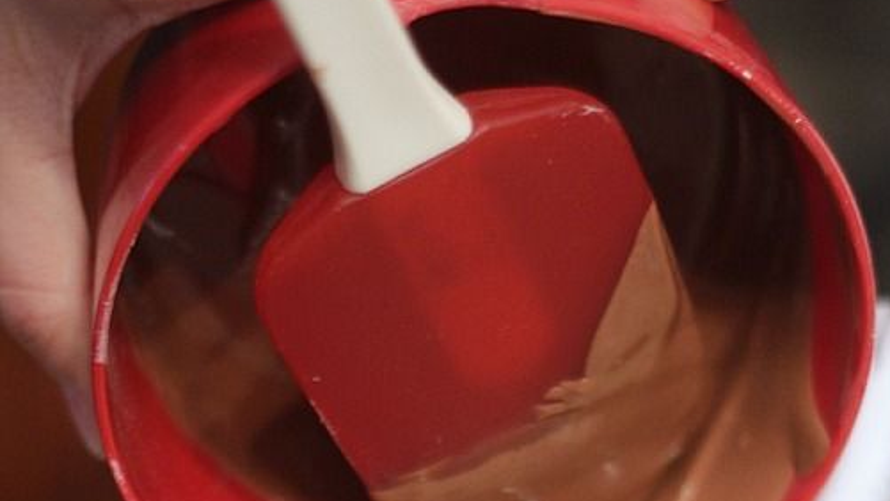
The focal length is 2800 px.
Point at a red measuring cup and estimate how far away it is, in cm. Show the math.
Pixel: (274, 143)
Opposite edges: (98, 356), (796, 105)
Span in the image = √((796 - 98)² + (356 - 105)²) = 742 px
True span ≈ 10.0 cm
Depth = focal length × true span / span in the image = 2800 × 10.0 / 742 = 37.7 cm
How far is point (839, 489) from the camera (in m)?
0.398
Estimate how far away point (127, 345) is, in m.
0.382
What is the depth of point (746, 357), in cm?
39.4
